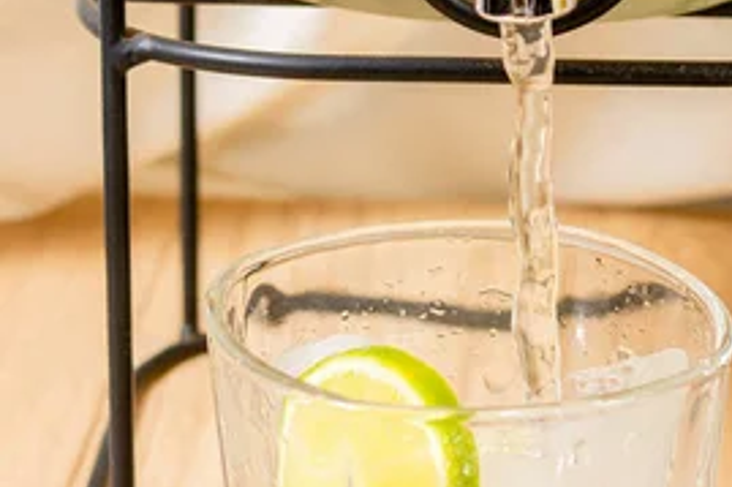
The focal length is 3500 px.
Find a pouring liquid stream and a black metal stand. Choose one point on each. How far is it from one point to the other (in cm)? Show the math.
Pouring liquid stream: pixel (534, 205), depth ~ 61.2 cm
Black metal stand: pixel (570, 72), depth ~ 67.4 cm
Offset across the image ~ 2.7 cm
Depth offset = 67.4 - 61.2 = 6.2 cm
Straight-line distance = sqrt(offset across the image**2 + depth offset**2) = sqrt(2.7**2 + 6.2**2) = 6.8 cm
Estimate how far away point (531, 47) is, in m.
0.600
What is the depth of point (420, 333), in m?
0.653
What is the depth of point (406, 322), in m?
0.651
